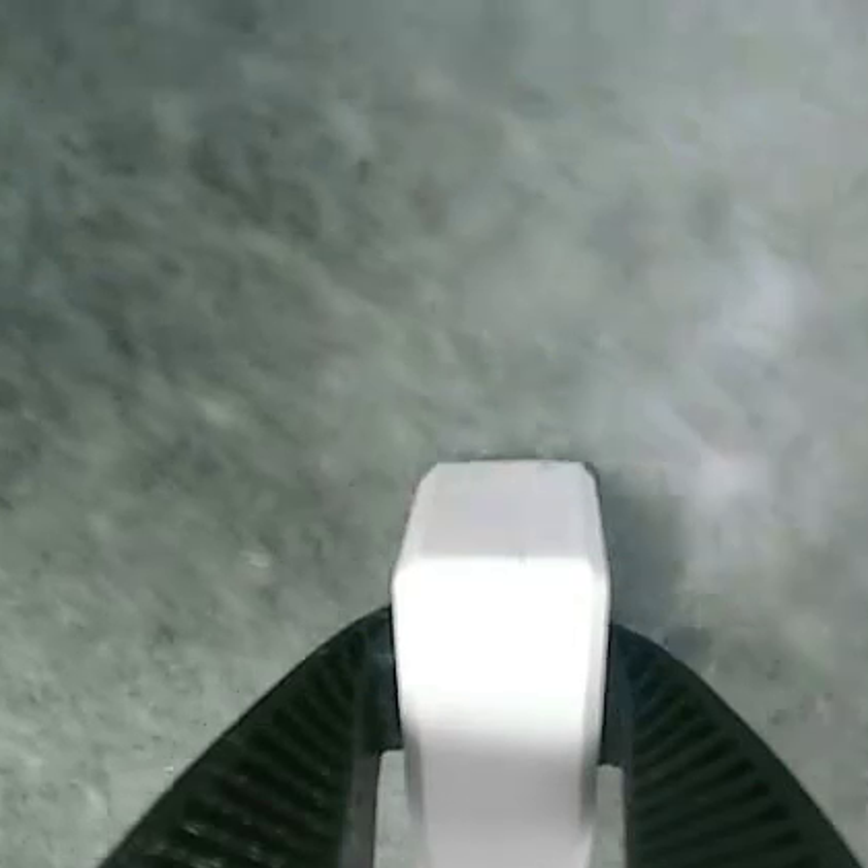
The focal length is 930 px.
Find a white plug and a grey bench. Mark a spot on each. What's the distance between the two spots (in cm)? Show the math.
White plug: at (499, 722), depth ~ 10.4 cm
Grey bench: at (866, 248), depth ~ 10.2 cm
Offset across the image ~ 6.6 cm
Depth offset = 10.4 - 10.2 = 0.2 cm
Straight-line distance = sqrt(offset across the image**2 + depth offset**2) = sqrt(6.6**2 + 0.2**2) = 6.6 cm
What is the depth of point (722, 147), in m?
0.098
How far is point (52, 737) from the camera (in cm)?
14.2
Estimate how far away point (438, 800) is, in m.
0.112
